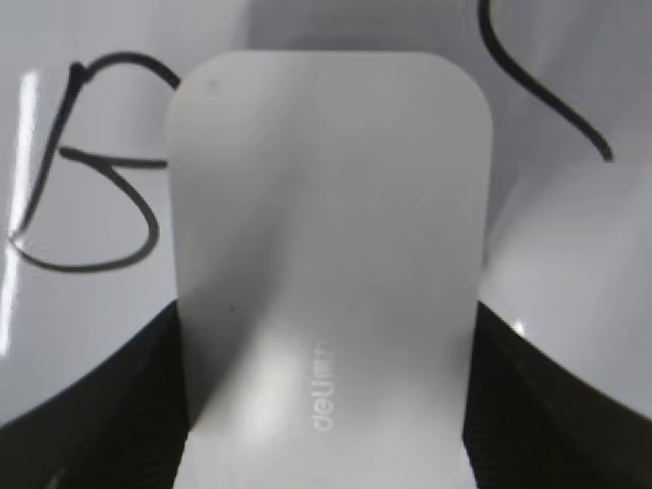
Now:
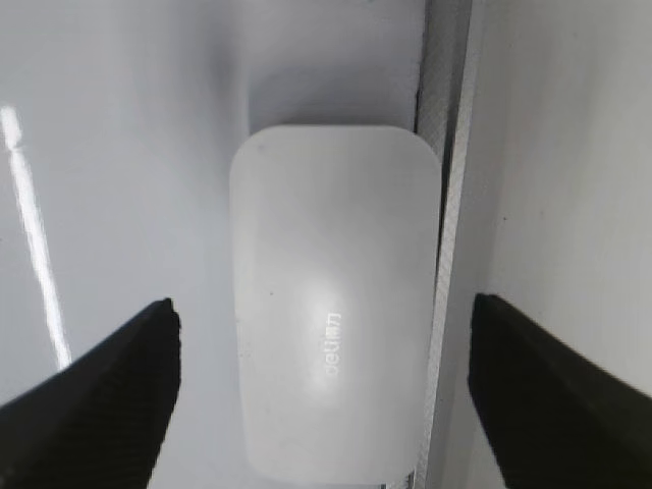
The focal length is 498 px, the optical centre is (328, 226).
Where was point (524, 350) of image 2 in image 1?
on the gripper
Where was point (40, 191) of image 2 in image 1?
out of view
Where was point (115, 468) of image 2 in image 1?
on the gripper
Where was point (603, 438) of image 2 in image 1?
on the gripper
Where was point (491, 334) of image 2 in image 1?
on the gripper
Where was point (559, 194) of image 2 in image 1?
out of view
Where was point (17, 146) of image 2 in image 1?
out of view
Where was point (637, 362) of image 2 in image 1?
out of view
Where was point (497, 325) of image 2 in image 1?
on the gripper
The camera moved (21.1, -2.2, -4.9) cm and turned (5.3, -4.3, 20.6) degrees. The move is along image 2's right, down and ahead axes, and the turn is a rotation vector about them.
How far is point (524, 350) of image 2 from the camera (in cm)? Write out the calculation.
Match in image 1: it moves with the camera, so can't triangulate
Depth by eye: about 9.1 cm
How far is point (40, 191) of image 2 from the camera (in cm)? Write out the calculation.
Match in image 1: out of view, so can't triangulate
Depth by eye: about 18.2 cm
